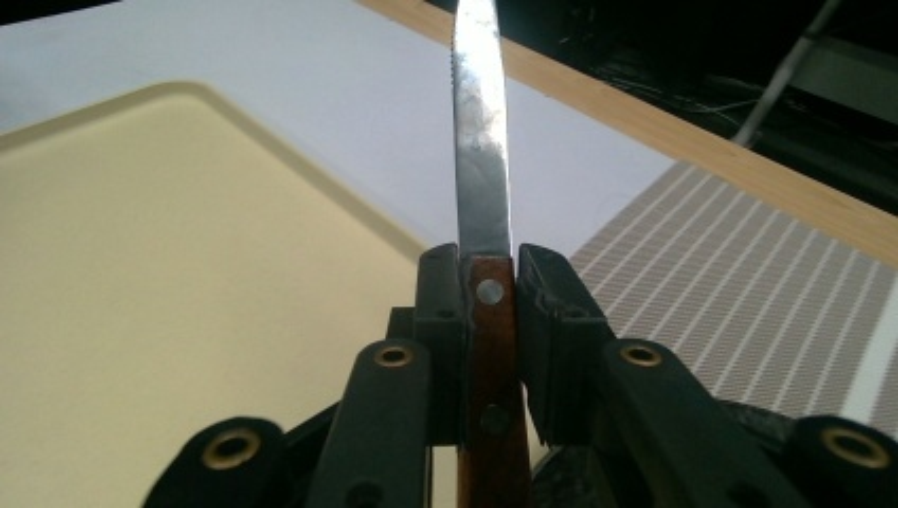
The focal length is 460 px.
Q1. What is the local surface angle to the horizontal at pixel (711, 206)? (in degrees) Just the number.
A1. 1

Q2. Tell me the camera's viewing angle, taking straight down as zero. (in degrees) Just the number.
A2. 41

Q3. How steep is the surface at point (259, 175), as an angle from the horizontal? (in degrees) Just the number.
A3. 2

